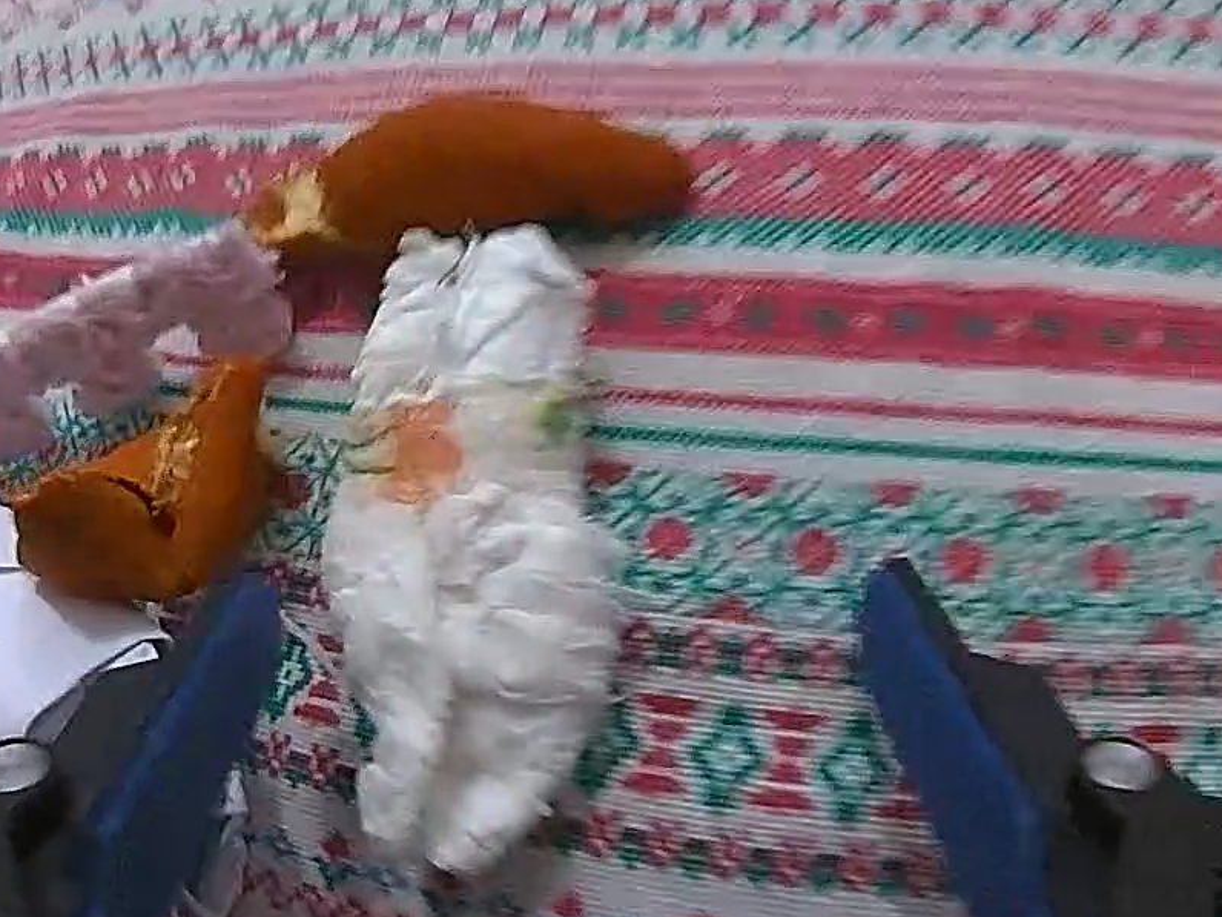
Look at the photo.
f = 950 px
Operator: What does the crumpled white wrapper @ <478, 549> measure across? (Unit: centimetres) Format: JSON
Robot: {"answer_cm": 3.9}
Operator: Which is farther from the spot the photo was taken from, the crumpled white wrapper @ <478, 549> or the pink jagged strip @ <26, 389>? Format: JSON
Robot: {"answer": "pink jagged strip"}
